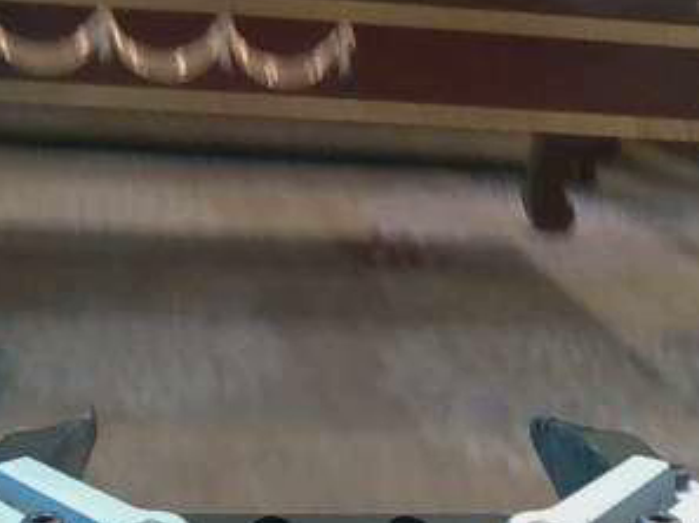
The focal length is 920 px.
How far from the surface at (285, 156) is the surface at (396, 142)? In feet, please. about 0.8 ft
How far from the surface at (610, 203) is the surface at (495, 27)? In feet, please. about 4.0 ft
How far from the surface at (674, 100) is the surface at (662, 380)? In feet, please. about 1.2 ft
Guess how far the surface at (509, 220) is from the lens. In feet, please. about 5.9 ft
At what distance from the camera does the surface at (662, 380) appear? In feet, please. about 3.7 ft
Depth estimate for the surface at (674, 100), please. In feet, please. about 3.0 ft
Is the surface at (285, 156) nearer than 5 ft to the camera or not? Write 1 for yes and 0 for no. 0
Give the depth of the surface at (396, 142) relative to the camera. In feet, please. about 6.9 ft
